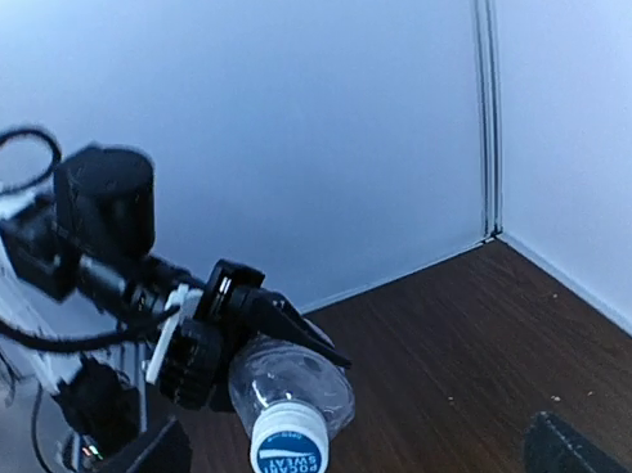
[request] What depth does the camera see the spot at pixel (x=207, y=151) at? A rough figure will do.
[reply] 632 mm
[request] Tell me if the spot at pixel (x=162, y=193) is beyond 400 mm from the camera. (yes/no)
[reply] Yes
[request] farther from camera: the spot at pixel (x=555, y=282) or the spot at pixel (x=336, y=270)?
[reply] The spot at pixel (x=336, y=270)
